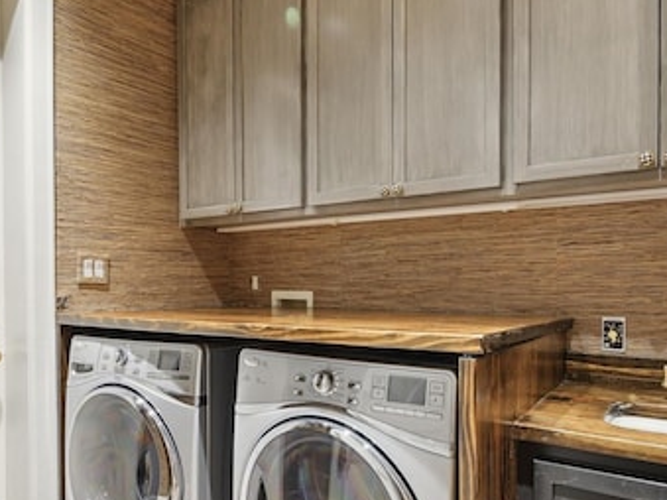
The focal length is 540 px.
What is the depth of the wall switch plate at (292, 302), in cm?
263.1
